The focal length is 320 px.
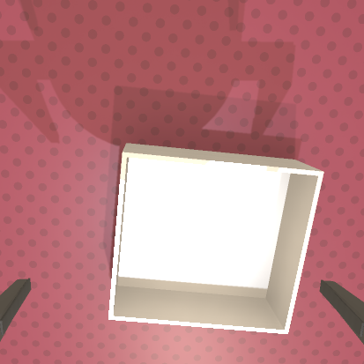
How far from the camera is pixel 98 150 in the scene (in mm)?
195

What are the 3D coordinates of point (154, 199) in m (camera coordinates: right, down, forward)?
(-0.019, 0.011, 0.205)

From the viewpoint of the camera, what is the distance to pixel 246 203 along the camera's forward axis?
213 millimetres

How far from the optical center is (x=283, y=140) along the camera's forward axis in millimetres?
208

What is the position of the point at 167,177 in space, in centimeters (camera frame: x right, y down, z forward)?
(-1.0, -0.3, 20.2)

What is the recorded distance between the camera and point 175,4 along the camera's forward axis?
0.585ft

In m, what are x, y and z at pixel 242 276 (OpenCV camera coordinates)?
(0.040, 0.065, 0.227)

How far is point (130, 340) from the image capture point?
23.4cm

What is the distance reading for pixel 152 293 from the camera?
21.6cm

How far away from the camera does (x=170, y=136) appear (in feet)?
0.65

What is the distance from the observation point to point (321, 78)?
0.20 meters

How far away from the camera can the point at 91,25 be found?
0.576 ft
